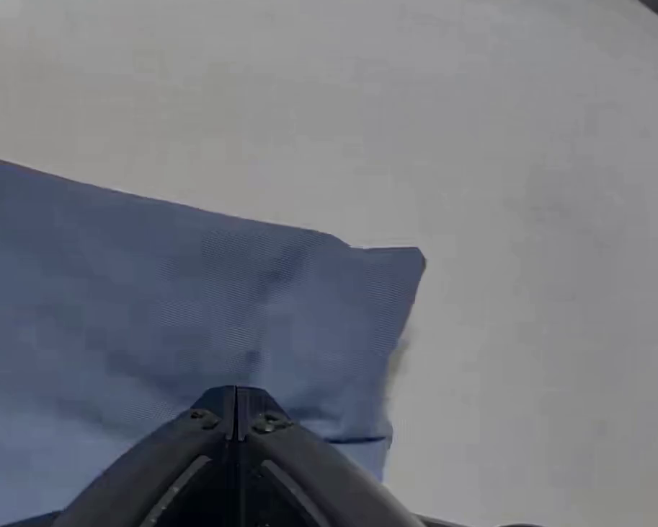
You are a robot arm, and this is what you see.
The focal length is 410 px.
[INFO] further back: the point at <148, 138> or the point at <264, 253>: the point at <148, 138>
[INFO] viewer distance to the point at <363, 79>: 253 mm
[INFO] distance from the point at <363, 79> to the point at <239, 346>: 198 mm
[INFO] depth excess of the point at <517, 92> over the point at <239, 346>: 127 mm
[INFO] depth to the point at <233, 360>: 131 mm
